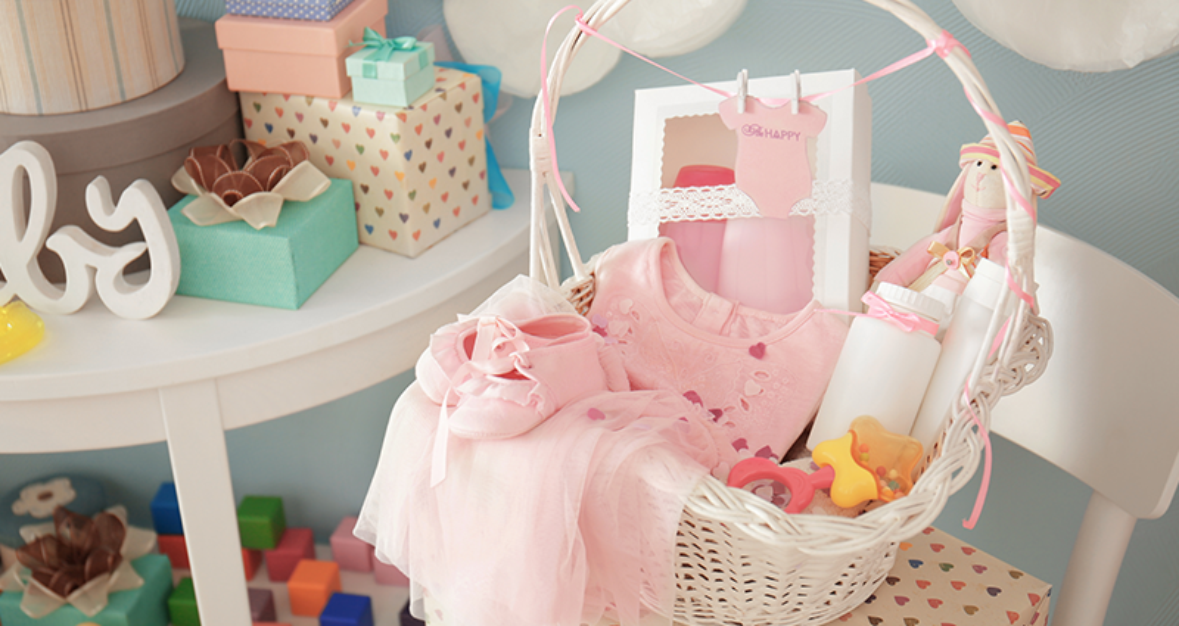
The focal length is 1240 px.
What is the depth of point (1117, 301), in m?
0.903
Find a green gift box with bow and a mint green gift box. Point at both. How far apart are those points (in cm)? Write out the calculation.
Green gift box with bow: at (391, 69), depth ~ 99.0 cm
Mint green gift box: at (268, 251), depth ~ 96.0 cm
Difference across the image ~ 17.1 cm
Depth difference = 99.0 - 96.0 = 3.0 cm
Straight-line distance = sqrt(difference across the image**2 + depth difference**2) = sqrt(17.1**2 + 3.0**2) = 17.4 cm
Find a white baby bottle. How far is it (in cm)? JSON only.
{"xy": [958, 351], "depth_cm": 83.3}
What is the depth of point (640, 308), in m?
0.947
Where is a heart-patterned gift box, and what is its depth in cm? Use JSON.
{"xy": [391, 156], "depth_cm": 101.3}
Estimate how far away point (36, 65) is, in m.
0.968
